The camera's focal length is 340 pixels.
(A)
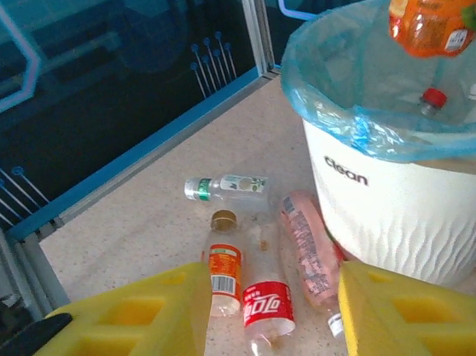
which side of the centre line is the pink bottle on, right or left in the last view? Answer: right
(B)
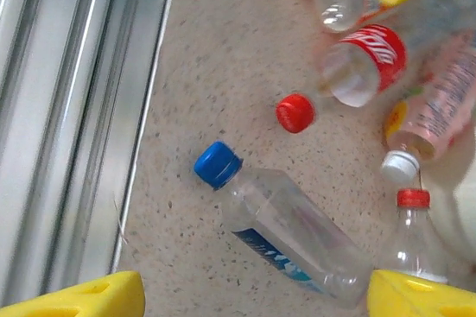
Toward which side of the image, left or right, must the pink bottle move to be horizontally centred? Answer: left
